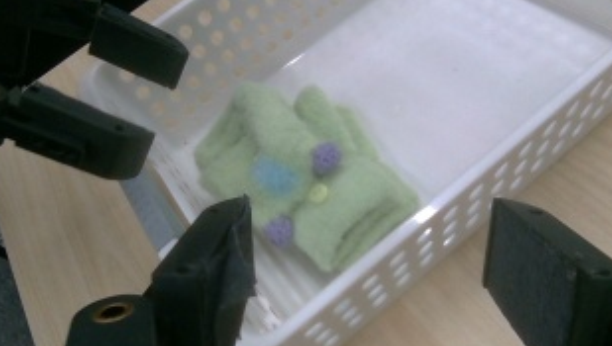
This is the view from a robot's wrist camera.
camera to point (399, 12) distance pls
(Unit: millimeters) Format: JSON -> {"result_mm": 331}
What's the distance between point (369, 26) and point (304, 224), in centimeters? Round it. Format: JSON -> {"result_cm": 18}
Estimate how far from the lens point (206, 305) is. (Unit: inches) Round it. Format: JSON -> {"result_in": 3}
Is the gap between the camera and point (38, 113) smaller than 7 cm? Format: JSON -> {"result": false}
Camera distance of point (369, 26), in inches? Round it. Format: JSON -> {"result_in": 13}
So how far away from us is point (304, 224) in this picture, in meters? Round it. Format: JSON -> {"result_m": 0.23}
